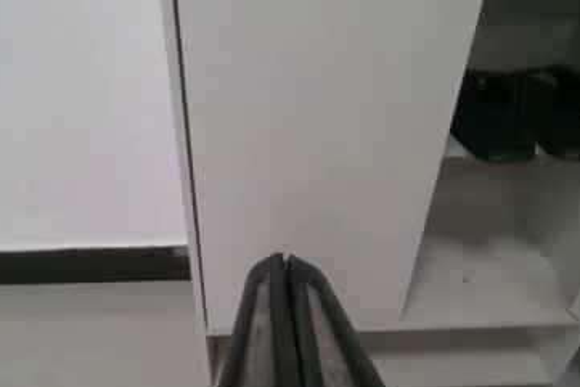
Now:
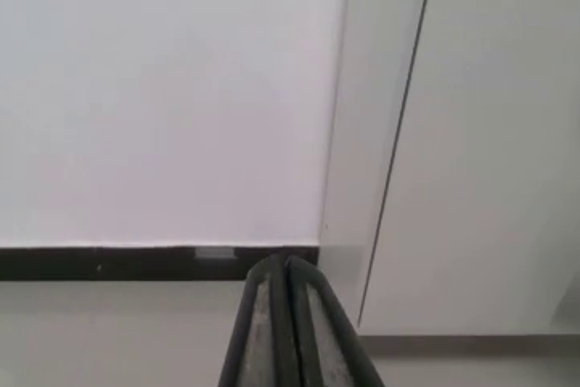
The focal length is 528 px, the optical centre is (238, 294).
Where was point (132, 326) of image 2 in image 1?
[16, 330]
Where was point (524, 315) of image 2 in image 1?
[372, 311]
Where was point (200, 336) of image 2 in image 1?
[81, 338]
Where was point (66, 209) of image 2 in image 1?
out of view
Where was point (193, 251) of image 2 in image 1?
[80, 253]
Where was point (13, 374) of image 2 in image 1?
out of view
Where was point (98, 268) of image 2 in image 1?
out of view
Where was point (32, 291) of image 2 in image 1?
out of view
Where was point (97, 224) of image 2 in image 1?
out of view
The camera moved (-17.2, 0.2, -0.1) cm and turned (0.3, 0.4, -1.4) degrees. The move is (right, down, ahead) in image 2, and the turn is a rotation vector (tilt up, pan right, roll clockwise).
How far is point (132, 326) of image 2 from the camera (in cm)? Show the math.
In image 1: (16, 330)
Lens distortion: small
Without the rotation = (16, 330) rotated by (-0.3, -0.4, 1.4) degrees = (11, 327)
Parallax in x = 11 − 132 = -121 px
Pixels from centre = 11 − 238 = -227 px
Depth = (focal length × move right − pixels from centre × move ahead) / parallax = (528 × (-17.2) − (-227) × (-0.1)) / (-121) = (-9081.6 − 22.7) / (-121) = -9104.3 / (-121) = 75.2 cm
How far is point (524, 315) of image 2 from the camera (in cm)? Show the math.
In image 1: (372, 311)
Lens distortion: small
Without the rotation = (372, 311) rotated by (-0.3, -0.4, 1.4) degrees = (368, 317)
Parallax in x = 368 − 524 = -156 px
Pixels from centre = 368 − 238 = 130 px
Depth = (focal length × move right − pixels from centre × move ahead) / parallax = (528 × (-17.2) − 130 × (-0.1)) / (-156) = (-9081.6 − (-13)) / (-156) = -9068.6 / (-156) = 58.1 cm
